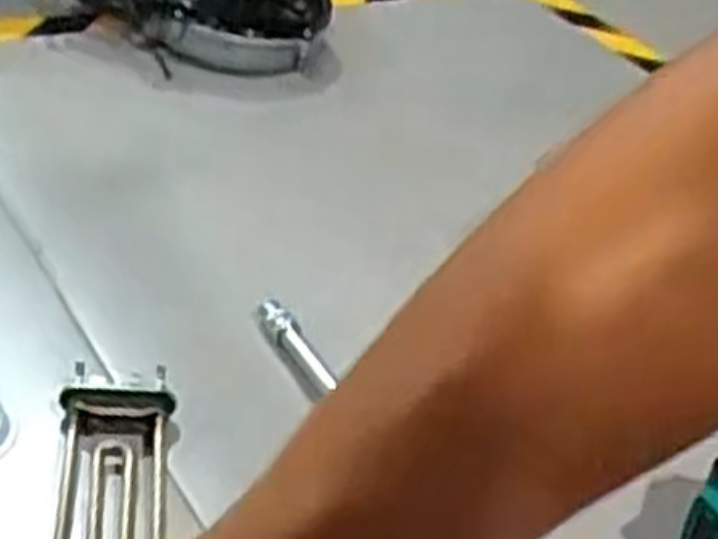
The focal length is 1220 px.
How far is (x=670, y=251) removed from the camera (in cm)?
22.8

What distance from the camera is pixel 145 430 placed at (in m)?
0.782

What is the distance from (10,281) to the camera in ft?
2.935

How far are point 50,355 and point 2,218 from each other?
0.583ft

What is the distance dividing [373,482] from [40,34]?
1.131m

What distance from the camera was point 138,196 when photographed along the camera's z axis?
1.070m

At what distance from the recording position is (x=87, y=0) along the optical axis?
1.267m

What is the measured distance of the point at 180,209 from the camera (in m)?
1.083

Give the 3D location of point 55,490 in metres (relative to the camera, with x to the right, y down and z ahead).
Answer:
(-0.187, 0.136, 0.732)

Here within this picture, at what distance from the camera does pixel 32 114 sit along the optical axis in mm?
1101

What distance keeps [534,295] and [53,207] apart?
82.9 cm

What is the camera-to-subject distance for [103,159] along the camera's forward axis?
1091 mm

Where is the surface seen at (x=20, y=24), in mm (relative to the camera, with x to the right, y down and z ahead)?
(-362, -262, 1291)

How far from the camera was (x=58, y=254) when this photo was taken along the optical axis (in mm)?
961

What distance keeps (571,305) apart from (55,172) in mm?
875

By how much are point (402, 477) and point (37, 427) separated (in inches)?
23.44

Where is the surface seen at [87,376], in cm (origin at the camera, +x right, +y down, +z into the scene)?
(-18.2, 7.1, 80.1)
